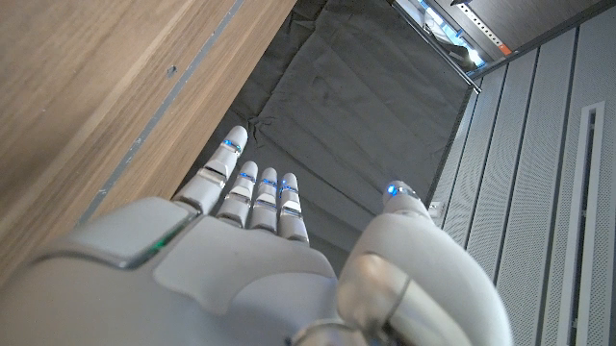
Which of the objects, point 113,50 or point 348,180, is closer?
point 113,50

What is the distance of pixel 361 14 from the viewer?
838 mm

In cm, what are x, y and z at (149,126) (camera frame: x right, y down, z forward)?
(-19.2, -6.0, 26.6)

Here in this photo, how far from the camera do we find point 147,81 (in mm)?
216

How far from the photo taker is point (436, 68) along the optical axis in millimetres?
986

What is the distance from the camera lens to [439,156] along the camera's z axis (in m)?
0.941

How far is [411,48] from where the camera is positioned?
93.0 cm

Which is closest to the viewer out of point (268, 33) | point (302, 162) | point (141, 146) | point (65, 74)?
point (65, 74)

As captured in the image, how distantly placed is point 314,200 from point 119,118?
569 mm

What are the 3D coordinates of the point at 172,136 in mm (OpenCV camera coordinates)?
(-210, -61, 341)

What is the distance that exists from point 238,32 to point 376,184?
2.141 feet

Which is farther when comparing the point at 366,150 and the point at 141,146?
the point at 366,150

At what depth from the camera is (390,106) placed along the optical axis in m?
0.863

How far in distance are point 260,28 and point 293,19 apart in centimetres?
36.2

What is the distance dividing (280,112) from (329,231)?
1.324ft

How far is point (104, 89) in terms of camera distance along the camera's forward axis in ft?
0.571

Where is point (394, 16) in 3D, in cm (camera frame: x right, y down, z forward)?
(38.0, -62.9, 89.9)

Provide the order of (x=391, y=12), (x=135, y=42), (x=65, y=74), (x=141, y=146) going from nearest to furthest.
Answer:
(x=65, y=74), (x=135, y=42), (x=141, y=146), (x=391, y=12)

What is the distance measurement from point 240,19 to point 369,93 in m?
0.619

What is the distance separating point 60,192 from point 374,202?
31.07 inches

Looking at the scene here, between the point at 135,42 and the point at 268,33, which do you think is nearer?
the point at 135,42

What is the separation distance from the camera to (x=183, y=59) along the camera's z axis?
25.1 centimetres

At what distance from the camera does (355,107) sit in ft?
2.634
